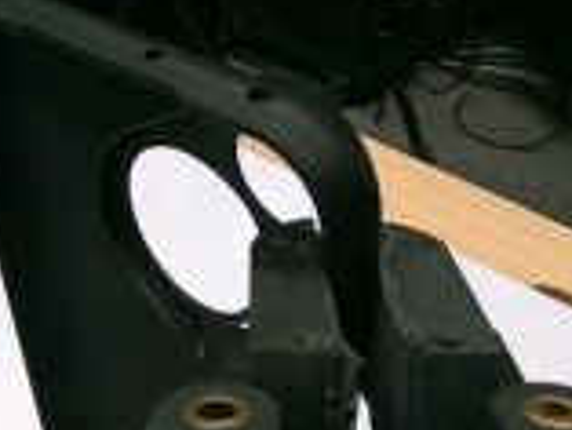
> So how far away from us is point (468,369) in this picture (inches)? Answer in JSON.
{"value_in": 3.0}
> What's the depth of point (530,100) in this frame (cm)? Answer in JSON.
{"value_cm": 193.1}
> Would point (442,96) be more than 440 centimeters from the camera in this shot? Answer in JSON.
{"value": false}
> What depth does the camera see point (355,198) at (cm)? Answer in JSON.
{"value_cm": 9.4}
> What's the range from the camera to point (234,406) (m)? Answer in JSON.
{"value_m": 0.072}
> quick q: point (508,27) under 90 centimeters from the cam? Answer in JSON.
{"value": false}
